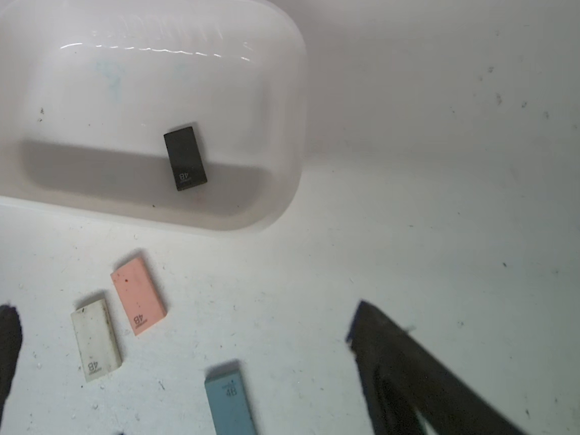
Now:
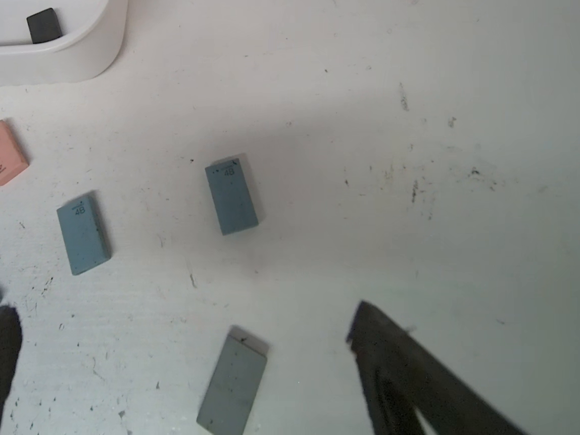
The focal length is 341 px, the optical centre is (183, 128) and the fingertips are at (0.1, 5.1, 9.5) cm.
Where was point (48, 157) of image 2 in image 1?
[187, 308]
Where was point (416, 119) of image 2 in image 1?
out of view
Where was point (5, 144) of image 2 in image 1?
[145, 290]
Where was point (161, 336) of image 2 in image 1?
out of view
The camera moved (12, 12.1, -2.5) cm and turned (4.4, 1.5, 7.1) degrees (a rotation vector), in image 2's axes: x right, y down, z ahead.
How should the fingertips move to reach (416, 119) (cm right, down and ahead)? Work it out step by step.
In image 1: out of view, so can't triangulate
Estimated depth ≈ 24.1 cm
Right of the camera = (x - centre x) · depth / focal length = (416 - 183) · 24.1 / 341 = 16.5 cm
Down from the camera = (y - centre y) · depth / focal length = (119 - 128) · 24.1 / 341 = -0.6 cm
Offset = (right, down, depth) - fingertips = (16.5, -0.6, 24.1) - (0.1, 5.1, 9.5) = (16.4, -5.7, 14.6) cm
Would closing now pinch that exact spot? no
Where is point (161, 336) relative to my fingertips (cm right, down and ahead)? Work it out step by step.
In image 1: out of view, so can't triangulate
Estimated depth ≈ 21.4 cm
Right of the camera ≈ -1.4 cm
Down from the camera ≈ 12.2 cm
Offset = (right, down, depth) - fingertips = (-1.4, 12.2, 21.4) - (0.1, 5.1, 9.5) = (-1.5, 7.1, 11.9) cm
Would closing now pinch that exact spot? no
